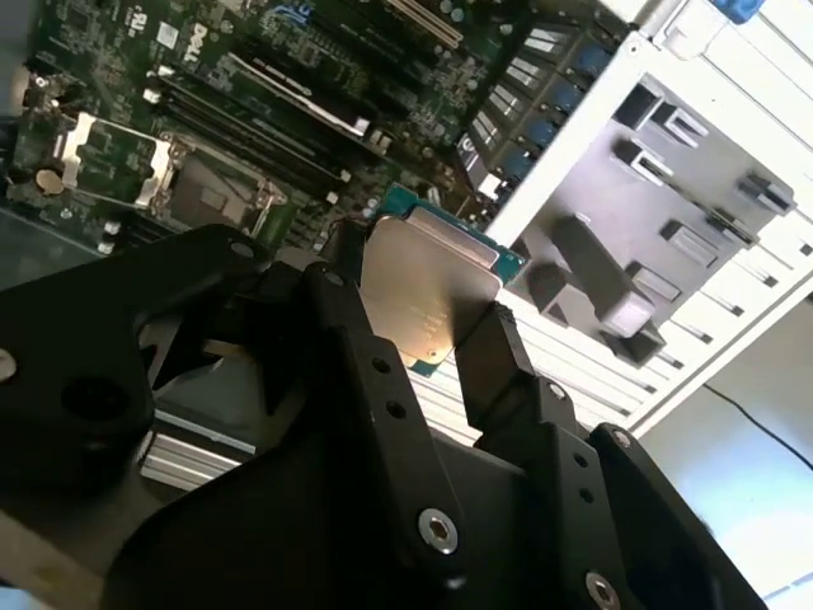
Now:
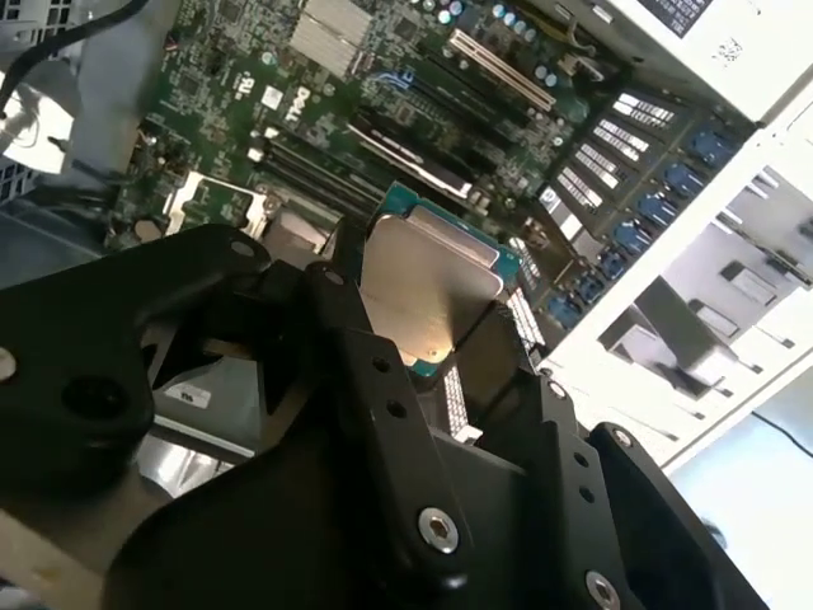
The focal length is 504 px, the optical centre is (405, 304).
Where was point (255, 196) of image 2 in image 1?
[158, 143]
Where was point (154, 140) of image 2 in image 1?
[45, 81]
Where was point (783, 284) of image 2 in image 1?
[725, 244]
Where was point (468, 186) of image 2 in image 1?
[365, 123]
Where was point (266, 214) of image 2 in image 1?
[172, 163]
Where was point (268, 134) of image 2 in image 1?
[161, 72]
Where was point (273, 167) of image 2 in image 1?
[175, 111]
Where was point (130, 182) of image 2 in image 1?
[26, 128]
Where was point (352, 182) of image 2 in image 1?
[258, 128]
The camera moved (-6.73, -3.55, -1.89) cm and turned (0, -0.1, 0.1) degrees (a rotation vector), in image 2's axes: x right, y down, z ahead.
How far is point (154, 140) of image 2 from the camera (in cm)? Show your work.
Same point in image 1: (45, 81)
Lens distortion: small
Without the rotation = (45, 81) rotated by (0, 0.1, -0.1) degrees = (46, 82)
Parallax in x = 46 - 154 = -108 px
Pixels from centre = 46 - 405 = -359 px
Depth = (focal length * move right - pixels from centre * move ahead) / parallax = (504 * (-6.73) - (-359) * (-1.89)) / (-108) = (-3391.92 - 678.51) / (-108) = -4070.43 / (-108) = 37.7 cm
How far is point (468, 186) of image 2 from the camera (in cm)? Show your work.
Same point in image 1: (365, 123)
Lens distortion: small
Without the rotation = (365, 123) rotated by (0, 0.1, -0.1) degrees = (366, 123)
Parallax in x = 366 - 468 = -102 px
Pixels from centre = 366 - 405 = -39 px
Depth = (focal length * move right - pixels from centre * move ahead) / parallax = (504 * (-6.73) - (-39) * (-1.89)) / (-102) = (-3391.92 - 73.71) / (-102) = -3465.63 / (-102) = 34.0 cm
